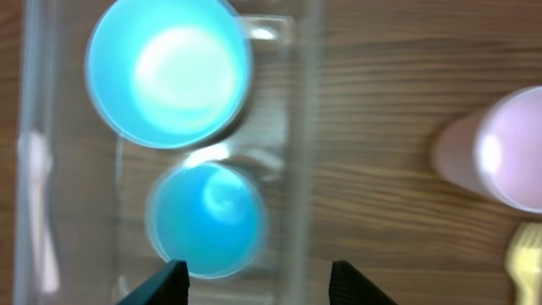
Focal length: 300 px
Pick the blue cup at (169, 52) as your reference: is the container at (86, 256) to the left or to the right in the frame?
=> Left
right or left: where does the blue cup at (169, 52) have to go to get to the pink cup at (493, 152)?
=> Right
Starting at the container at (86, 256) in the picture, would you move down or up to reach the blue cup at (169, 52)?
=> Up
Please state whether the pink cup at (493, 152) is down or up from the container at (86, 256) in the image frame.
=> Up
